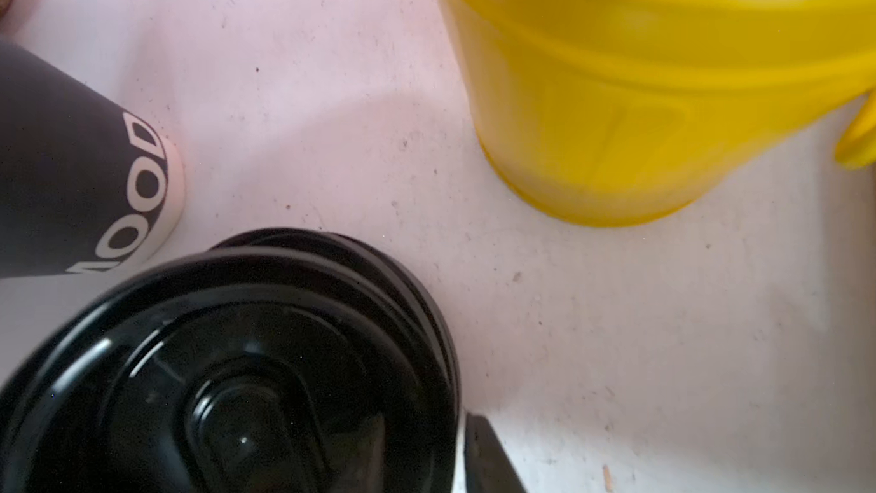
For avoiding the black paper cup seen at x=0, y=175, which lateral direction is correct for the gripper?
right
Need to move the gripper toward the black lid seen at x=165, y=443 — which way sideways should it go?
left
The black paper cup doesn't move. Which direction in the frame, up or down, does the black lid have to travel to reach it?
up
